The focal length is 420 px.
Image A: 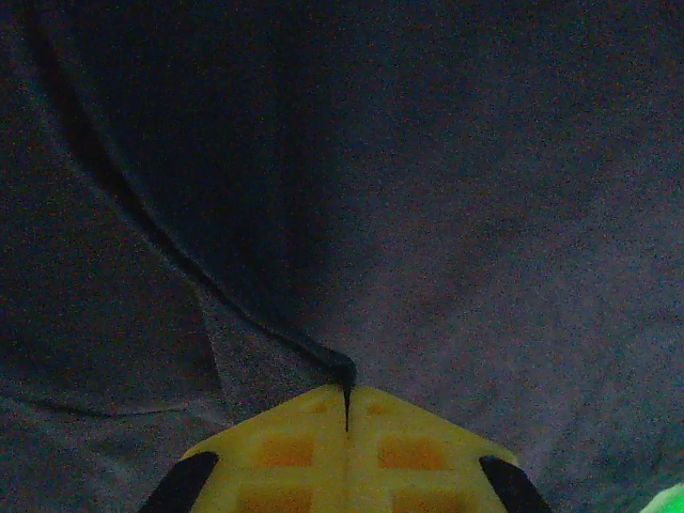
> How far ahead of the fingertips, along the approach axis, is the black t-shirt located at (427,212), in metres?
0.071 metres
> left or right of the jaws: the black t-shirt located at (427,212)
right
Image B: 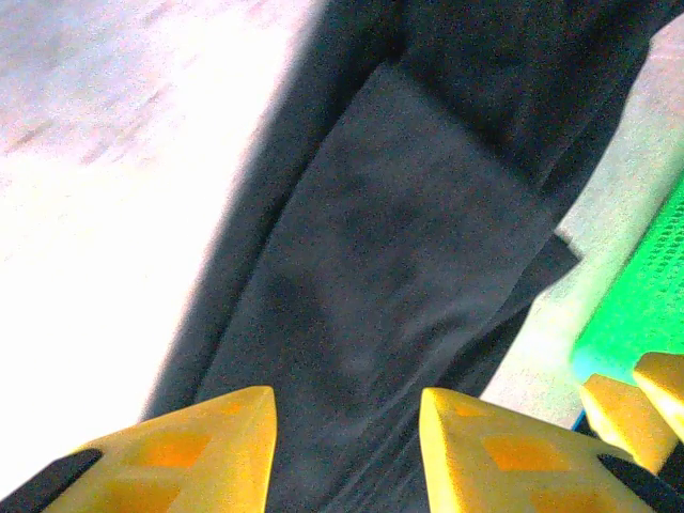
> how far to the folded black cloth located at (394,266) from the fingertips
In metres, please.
0.085 metres
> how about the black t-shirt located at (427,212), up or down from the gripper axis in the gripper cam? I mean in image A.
up
